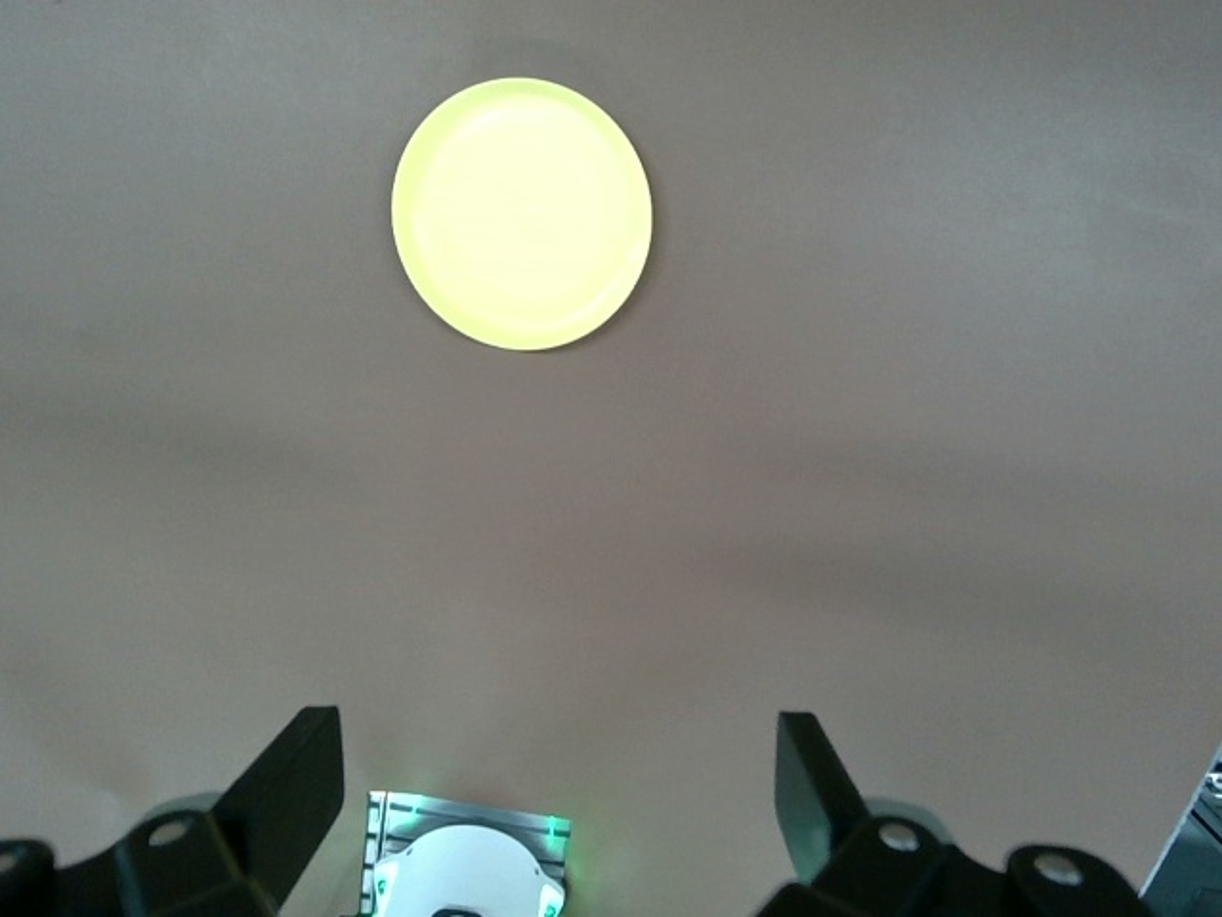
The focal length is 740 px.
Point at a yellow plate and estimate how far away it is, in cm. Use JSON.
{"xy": [520, 199], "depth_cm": 53.5}
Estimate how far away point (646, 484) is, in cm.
60.5
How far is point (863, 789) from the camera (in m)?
0.696
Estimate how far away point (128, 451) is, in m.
0.599
